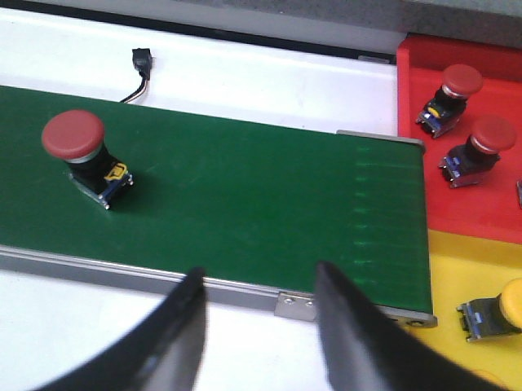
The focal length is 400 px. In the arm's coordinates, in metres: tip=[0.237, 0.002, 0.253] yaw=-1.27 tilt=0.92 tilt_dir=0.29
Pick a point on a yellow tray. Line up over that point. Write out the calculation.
Yellow tray: at (471, 268)
Going straight down, the gripper lands at: (263, 378)
Error right in the picture ≈ 0.192 m
Error up in the picture ≈ 0.099 m
Picture right, in the arm's axes = (cos(yaw), sin(yaw)) = (cos(-1.27), sin(-1.27)) = (0.296, -0.955)
Picture up, in the arm's axes = (-sin(yaw), cos(yaw)) = (0.955, 0.296)
Move = error right × picture right + error up × picture up = 0.192 × (0.296, -0.955) + 0.099 × (0.955, 0.296) = (0.151, -0.154) m
Target = tip + move = (0.237, 0.002) + (0.151, -0.154) = (0.388, -0.152) m
Length of the move = √(0.151² + (-0.154)²) = 0.216 m
Lined up before the move (within 0.02 m)? 0.216 ≥ 0.02, so no
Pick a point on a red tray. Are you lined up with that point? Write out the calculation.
Red tray: at (484, 209)
Going straight down, the gripper lands at: (263, 378)
Error right in the picture ≈ 0.221 m
Error up in the picture ≈ 0.158 m
Picture right, in the arm's axes = (cos(yaw), sin(yaw)) = (cos(-1.27), sin(-1.27)) = (0.296, -0.955)
Picture up, in the arm's axes = (-sin(yaw), cos(yaw)) = (0.955, 0.296)
Move = error right × picture right + error up × picture up = 0.221 × (0.296, -0.955) + 0.158 × (0.955, 0.296) = (0.216, -0.164) m
Target = tip + move = (0.237, 0.002) + (0.216, -0.164) = (0.453, -0.162) m
Length of the move = √(0.216² + (-0.164)²) = 0.271 m
Lined up (within 0.02 m)? 0.271 ≥ 0.02, so no
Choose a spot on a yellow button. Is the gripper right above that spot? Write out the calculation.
Yellow button: at (511, 292)
Going straight down, the gripper lands at: (263, 378)
Error right in the picture ≈ 0.175 m
Error up in the picture ≈ 0.052 m
Picture right, in the arm's axes = (cos(yaw), sin(yaw)) = (cos(-1.27), sin(-1.27)) = (0.296, -0.955)
Picture up, in the arm's axes = (-sin(yaw), cos(yaw)) = (0.955, 0.296)
Move = error right × picture right + error up × picture up = 0.175 × (0.296, -0.955) + 0.052 × (0.955, 0.296) = (0.101, -0.152) m
Target = tip + move = (0.237, 0.002) + (0.101, -0.152) = (0.338, -0.150) m
Length of the move = √(0.101² + (-0.152)²) = 0.182 m
Lined up (within 0.02 m)? 0.182 ≥ 0.02, so no
